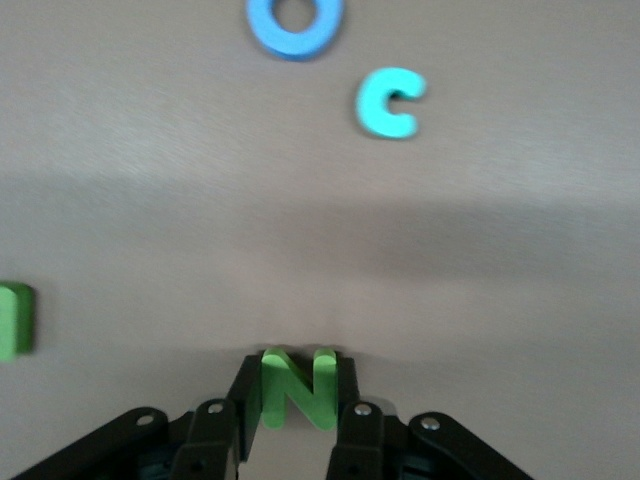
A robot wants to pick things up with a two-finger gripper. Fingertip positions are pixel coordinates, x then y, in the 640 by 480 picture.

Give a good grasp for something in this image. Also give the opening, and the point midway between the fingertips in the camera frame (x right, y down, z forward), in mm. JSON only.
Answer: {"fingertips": [[332, 93], [442, 116]], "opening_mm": 43, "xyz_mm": [24, -53, 147]}

